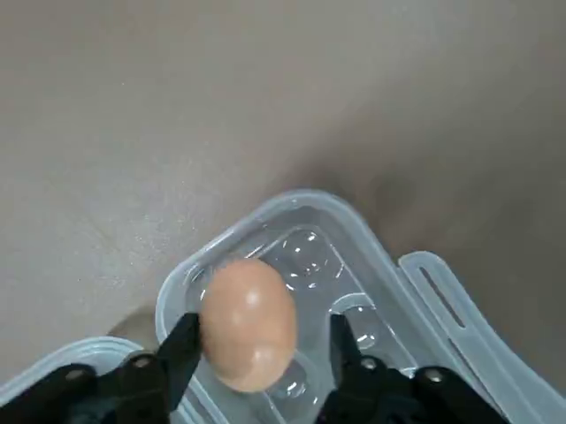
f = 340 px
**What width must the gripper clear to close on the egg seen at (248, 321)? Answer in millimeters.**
Approximately 39 millimeters.

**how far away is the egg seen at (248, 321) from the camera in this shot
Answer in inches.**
5.3 inches.

